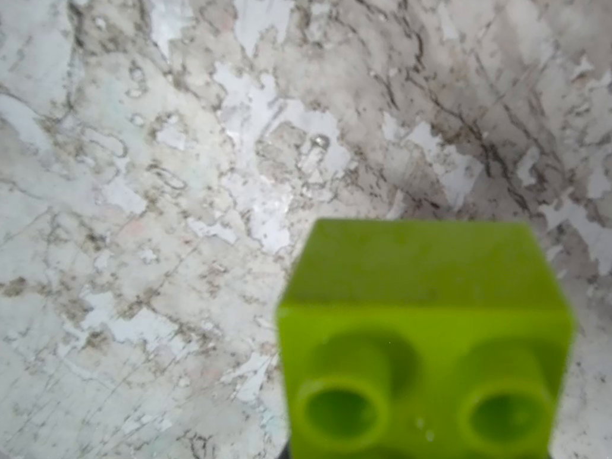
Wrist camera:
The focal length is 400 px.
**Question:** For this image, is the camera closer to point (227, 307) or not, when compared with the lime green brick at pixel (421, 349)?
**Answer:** no

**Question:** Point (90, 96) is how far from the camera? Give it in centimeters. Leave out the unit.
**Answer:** 10.4

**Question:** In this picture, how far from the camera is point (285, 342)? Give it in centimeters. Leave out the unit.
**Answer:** 5.9

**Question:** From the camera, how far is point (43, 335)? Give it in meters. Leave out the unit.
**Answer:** 0.142

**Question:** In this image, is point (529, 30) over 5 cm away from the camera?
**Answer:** yes

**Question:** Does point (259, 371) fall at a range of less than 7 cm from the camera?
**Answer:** no

